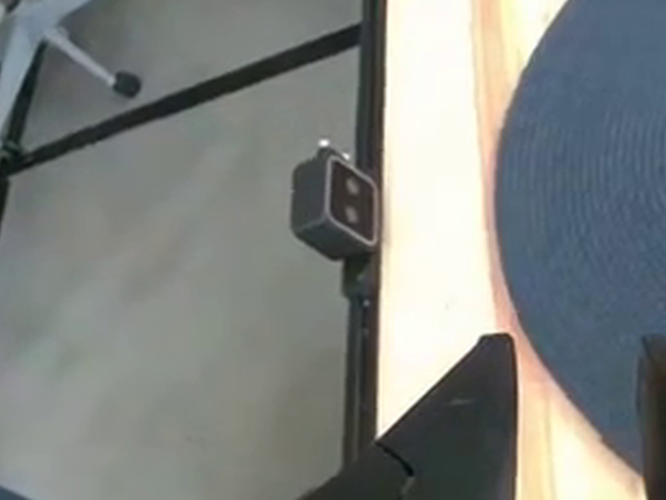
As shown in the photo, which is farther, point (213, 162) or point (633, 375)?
point (213, 162)

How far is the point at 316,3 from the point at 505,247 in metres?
1.682

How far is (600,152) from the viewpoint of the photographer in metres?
0.427

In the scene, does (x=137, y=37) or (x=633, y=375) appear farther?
(x=137, y=37)

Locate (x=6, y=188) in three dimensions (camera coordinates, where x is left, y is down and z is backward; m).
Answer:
(0.833, -0.164, -2.413)

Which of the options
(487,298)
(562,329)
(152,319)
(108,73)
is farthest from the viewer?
(108,73)

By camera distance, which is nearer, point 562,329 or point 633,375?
point 633,375

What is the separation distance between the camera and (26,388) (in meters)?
2.000

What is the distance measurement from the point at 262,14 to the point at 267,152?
436 mm

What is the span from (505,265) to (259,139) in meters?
1.522

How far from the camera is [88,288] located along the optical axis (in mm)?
2032

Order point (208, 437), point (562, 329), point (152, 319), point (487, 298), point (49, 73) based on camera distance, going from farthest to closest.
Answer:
1. point (49, 73)
2. point (152, 319)
3. point (208, 437)
4. point (487, 298)
5. point (562, 329)

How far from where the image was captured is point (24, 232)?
2274mm

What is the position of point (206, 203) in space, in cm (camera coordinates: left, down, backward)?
(26.4, -10.2, -192.7)

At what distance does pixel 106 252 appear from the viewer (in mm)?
2052

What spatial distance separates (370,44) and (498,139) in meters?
0.146

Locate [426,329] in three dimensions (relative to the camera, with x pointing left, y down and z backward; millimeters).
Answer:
(-51, 43, -450)

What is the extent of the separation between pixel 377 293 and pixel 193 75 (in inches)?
70.00

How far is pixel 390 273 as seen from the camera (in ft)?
1.573

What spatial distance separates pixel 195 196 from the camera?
76.92 inches

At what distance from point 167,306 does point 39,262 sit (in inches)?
19.24

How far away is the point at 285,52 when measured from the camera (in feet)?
6.556

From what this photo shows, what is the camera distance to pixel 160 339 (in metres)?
1.826
